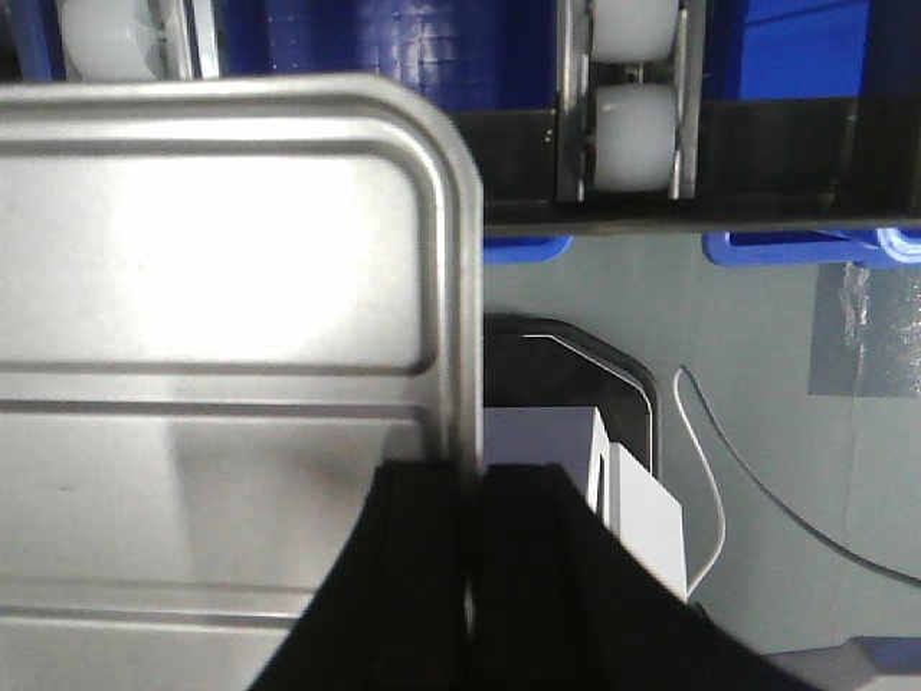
From the image, the width of the white roller seen at <638, 114> is estimated at 2 cm.
